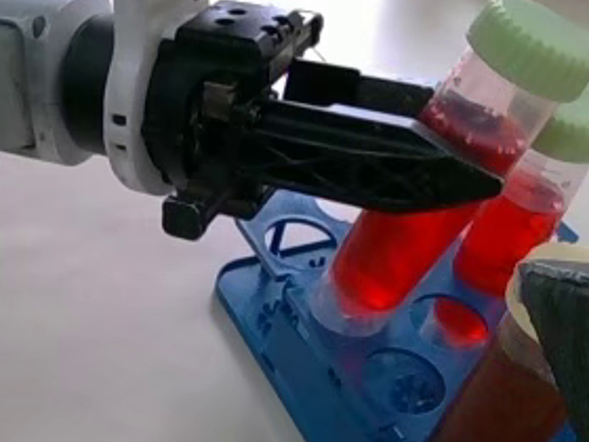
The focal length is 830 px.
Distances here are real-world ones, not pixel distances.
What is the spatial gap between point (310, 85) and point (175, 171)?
60mm

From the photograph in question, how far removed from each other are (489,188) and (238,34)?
0.272 feet

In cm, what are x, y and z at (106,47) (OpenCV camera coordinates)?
(-5.8, -5.3, 25.4)

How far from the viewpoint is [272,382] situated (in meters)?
0.312

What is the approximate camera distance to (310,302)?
0.943 ft

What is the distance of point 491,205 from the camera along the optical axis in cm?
28.2

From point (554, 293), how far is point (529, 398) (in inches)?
4.60

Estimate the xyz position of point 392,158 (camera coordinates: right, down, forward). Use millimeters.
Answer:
(26, -17, 239)

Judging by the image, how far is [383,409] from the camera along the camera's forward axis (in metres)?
0.257

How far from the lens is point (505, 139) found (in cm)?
23.9

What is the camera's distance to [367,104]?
284 millimetres

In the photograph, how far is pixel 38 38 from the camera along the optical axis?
0.248 meters

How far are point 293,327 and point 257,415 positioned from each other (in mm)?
37

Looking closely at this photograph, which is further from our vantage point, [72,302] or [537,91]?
[72,302]

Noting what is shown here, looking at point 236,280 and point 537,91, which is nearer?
point 537,91

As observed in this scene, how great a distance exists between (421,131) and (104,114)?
9.5cm

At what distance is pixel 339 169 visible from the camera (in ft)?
0.800

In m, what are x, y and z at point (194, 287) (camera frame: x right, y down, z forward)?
(-0.042, 0.028, 0.345)

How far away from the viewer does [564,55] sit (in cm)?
22.4

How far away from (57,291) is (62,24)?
116 mm
